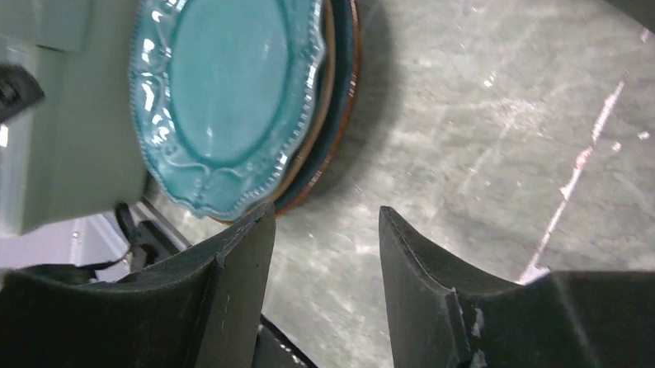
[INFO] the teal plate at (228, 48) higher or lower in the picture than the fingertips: Higher.
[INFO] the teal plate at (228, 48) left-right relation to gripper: Left.
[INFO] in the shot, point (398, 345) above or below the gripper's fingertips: Below.
